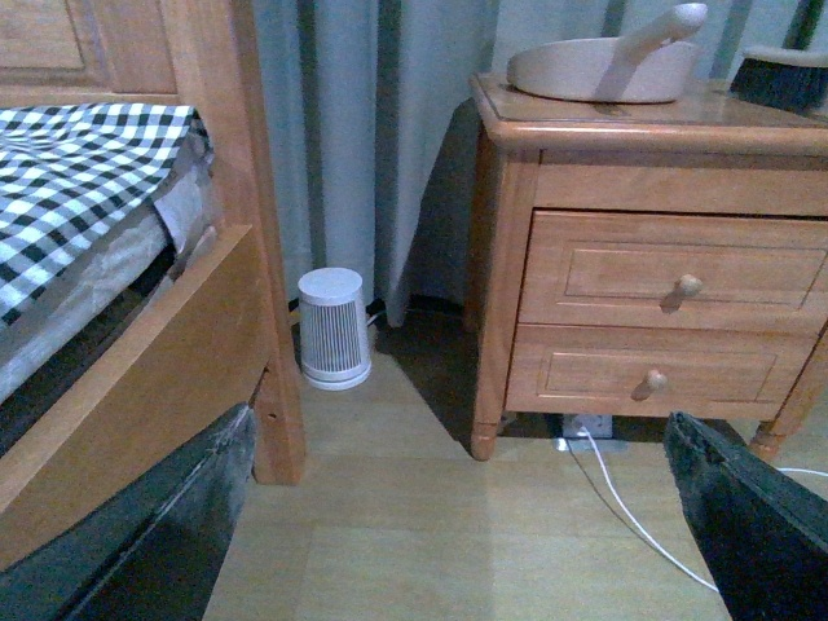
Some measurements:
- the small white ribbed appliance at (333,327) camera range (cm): 86.7
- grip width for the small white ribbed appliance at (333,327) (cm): 11.6
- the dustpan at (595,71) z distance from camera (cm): 59.2
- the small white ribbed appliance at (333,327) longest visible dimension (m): 0.220
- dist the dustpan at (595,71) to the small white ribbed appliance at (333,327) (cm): 53.5
